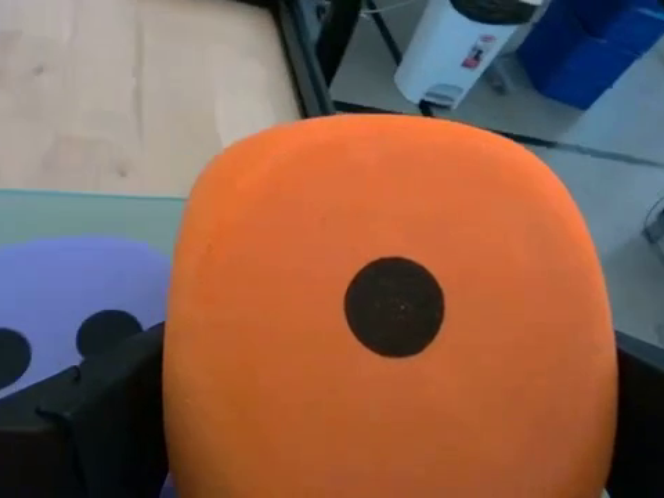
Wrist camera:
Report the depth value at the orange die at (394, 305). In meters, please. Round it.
0.07 meters
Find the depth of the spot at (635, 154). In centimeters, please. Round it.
276 centimeters
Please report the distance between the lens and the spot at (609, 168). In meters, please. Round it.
2.53 meters
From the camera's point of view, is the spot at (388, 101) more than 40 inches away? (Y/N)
Y
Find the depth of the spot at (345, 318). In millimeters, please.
68 millimeters
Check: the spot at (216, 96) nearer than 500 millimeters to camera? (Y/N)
Y
